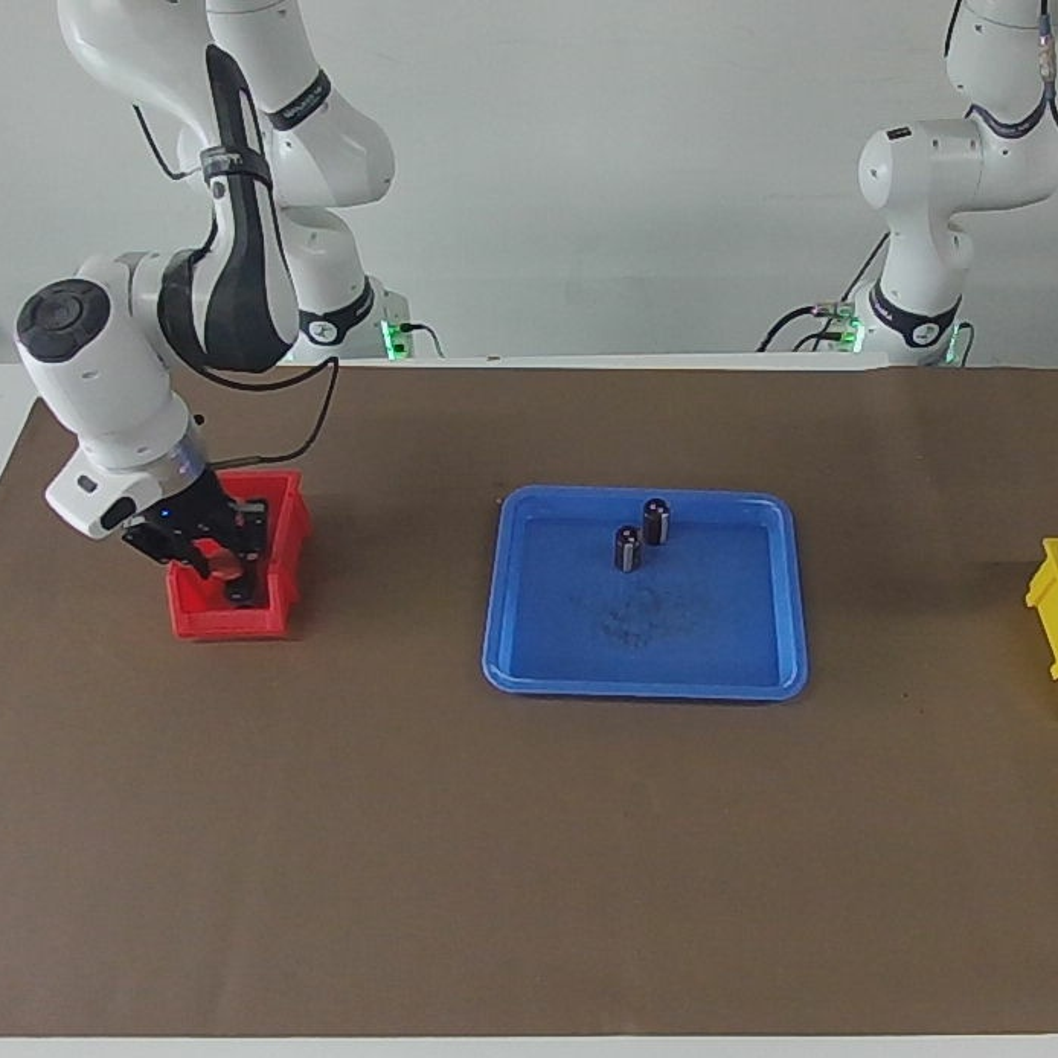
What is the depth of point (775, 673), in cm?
97.8
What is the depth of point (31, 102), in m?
1.556
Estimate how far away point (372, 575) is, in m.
1.045
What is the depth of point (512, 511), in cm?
107.2
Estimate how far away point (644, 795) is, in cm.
90.5
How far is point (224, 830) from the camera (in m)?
0.877
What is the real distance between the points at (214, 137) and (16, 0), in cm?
104.4
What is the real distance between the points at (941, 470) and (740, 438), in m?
0.247
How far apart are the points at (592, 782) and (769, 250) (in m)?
1.296
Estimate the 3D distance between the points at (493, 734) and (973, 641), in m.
0.518
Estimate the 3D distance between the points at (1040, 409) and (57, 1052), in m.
1.245
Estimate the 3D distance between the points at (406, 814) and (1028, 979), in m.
0.573
